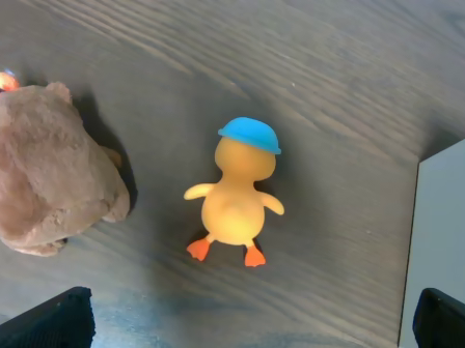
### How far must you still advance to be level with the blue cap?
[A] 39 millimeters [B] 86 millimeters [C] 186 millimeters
[C]

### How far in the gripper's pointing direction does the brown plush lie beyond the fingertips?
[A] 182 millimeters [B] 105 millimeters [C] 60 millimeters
[B]

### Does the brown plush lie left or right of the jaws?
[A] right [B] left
[B]

